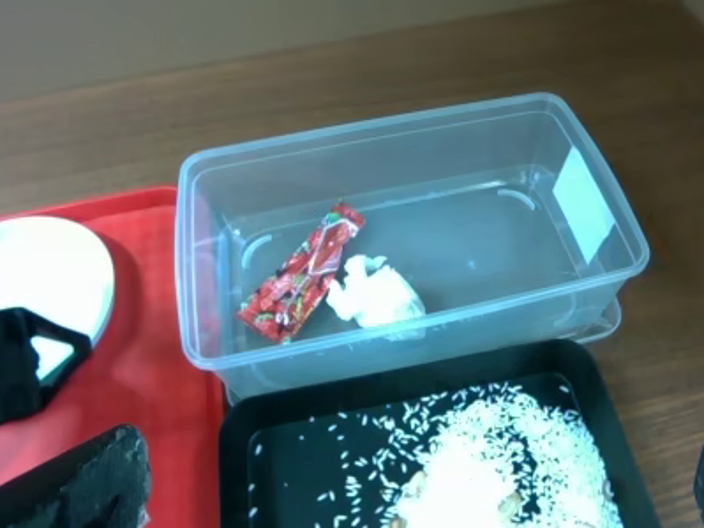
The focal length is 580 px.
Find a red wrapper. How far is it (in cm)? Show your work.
Pixel: (279, 306)
Opposite edges: (258, 330), (362, 220)
Size in pixels = √((362 - 258)² + (330 - 220)²) = 151 px
True size ≈ 12.8 cm
Depth = focal length × true size / size in pixels = 580 × 12.8 / 151 = 49.2 cm
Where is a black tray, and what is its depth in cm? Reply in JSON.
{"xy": [292, 472], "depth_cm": 40.2}
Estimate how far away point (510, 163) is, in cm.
53.2
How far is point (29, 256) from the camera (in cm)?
50.0
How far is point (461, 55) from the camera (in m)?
0.67
